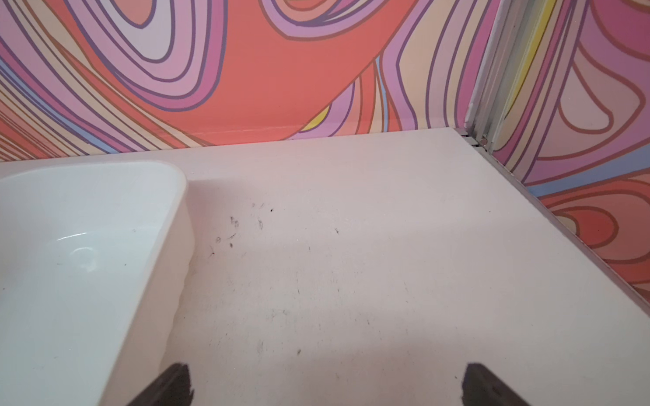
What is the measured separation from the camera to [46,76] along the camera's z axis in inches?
14.55

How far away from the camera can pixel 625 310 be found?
0.693ft

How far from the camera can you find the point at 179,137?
42.9 centimetres

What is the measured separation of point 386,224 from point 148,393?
0.233 metres

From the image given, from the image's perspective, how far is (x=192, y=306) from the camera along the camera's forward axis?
0.708ft

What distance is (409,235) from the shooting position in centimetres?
27.0

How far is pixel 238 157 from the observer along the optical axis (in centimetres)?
38.2

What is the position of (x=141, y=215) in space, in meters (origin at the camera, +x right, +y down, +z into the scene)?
(-0.165, 0.011, 0.263)

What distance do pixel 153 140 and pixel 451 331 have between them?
43.8cm

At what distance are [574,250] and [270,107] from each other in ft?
1.239

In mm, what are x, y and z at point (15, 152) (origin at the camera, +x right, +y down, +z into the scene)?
(-436, -67, 412)

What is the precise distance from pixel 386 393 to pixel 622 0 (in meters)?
0.378

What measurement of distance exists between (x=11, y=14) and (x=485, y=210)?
554mm

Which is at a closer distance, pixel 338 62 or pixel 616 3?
pixel 616 3

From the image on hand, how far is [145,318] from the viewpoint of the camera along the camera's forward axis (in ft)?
0.500

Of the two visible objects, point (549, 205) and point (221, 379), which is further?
point (549, 205)

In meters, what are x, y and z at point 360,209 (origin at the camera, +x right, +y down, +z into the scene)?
(0.035, 0.006, 0.300)

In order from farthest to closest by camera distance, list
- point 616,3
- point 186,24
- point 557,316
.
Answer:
point 186,24 → point 616,3 → point 557,316

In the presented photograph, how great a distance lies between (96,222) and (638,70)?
497 millimetres

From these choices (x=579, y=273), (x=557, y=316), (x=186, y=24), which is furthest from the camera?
(x=186, y=24)

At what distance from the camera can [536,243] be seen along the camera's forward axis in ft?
0.857

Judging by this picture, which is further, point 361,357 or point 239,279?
point 239,279

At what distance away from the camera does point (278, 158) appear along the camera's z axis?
14.85 inches
